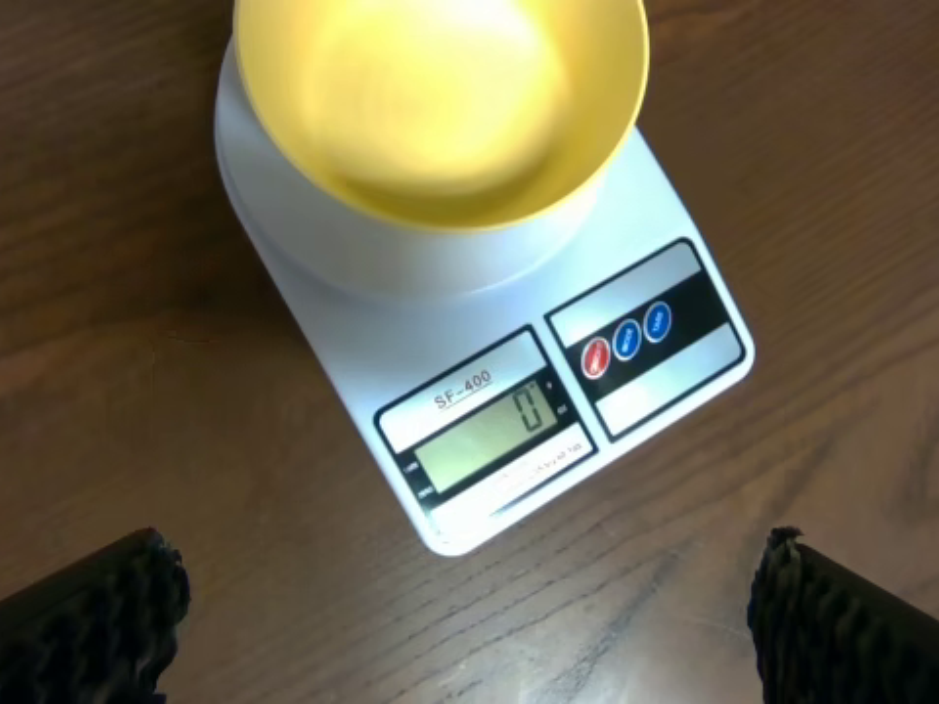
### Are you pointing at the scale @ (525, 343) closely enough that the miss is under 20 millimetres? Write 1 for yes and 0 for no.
0

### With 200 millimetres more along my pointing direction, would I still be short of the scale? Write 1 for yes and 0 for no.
0

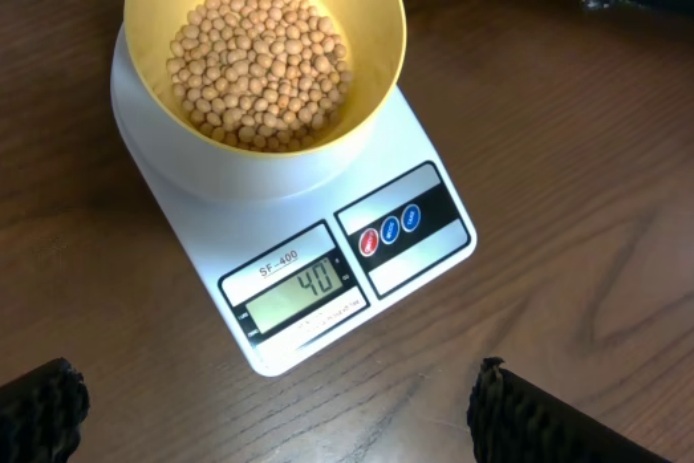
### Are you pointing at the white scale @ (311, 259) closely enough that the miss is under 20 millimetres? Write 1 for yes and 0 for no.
0

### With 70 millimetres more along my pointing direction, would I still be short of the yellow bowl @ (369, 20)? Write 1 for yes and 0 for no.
1

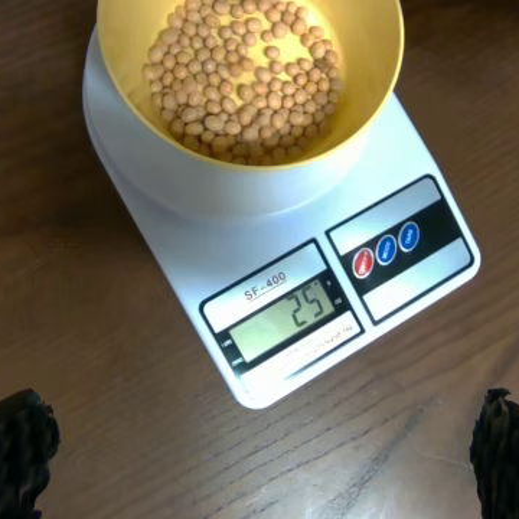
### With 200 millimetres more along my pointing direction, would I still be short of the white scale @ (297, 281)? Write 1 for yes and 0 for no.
0

